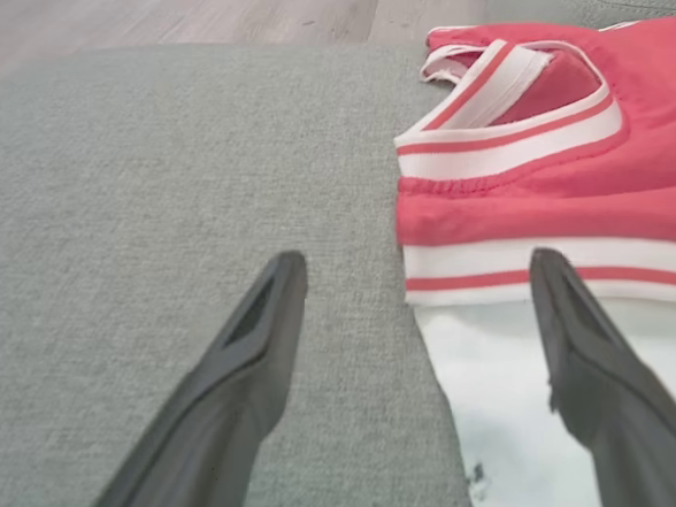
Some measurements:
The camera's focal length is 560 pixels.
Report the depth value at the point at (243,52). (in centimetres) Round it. I'd say 35 centimetres.
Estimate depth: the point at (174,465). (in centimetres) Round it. Its depth is about 7 centimetres.
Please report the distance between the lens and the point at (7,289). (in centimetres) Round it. The point at (7,289) sits about 21 centimetres away.
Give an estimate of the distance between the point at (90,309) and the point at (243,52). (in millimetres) 209 millimetres or so.
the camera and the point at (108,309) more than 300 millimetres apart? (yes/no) No.
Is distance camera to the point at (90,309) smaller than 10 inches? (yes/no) Yes.
